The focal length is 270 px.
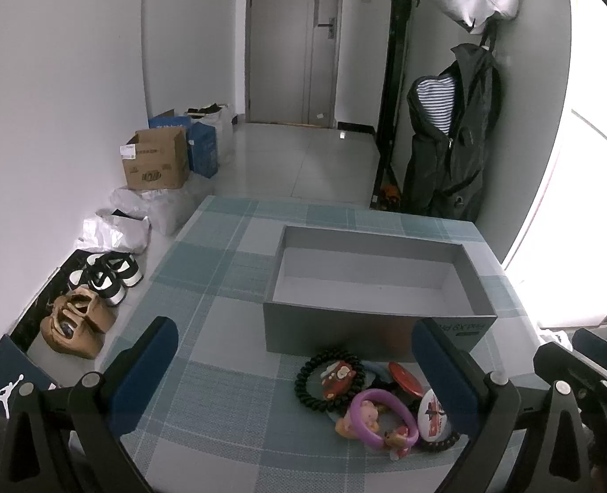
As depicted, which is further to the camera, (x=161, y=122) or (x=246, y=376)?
(x=161, y=122)

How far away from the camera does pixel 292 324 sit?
7.29 inches

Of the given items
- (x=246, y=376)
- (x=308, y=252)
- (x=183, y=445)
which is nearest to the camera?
(x=183, y=445)

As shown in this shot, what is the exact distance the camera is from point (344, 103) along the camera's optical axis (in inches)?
86.89

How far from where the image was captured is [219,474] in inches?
4.95

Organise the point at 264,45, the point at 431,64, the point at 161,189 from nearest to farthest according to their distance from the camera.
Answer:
1. the point at 431,64
2. the point at 161,189
3. the point at 264,45

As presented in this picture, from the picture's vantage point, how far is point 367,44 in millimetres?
1816

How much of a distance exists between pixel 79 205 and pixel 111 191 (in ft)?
0.63

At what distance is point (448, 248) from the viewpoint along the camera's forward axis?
24.7 centimetres

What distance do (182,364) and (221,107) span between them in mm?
1540

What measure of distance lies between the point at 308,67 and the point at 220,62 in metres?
0.77

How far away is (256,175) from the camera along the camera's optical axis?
146.5cm

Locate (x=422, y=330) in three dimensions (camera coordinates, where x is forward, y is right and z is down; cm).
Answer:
(9.6, 4.6, 3.3)

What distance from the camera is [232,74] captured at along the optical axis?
2.00 metres

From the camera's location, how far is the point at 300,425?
0.536 ft

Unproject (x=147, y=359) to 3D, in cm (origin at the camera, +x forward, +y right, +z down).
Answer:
(7.5, -5.1, 3.8)

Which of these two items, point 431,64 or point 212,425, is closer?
point 212,425

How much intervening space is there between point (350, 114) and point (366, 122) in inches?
6.46

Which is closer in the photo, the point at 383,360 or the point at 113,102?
the point at 383,360

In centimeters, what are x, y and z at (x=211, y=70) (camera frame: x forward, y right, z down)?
(162.9, -66.5, -129.7)

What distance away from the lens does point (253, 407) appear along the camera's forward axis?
0.17 metres

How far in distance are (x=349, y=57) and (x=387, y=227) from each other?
2.24 metres

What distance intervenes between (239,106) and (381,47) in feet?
4.62
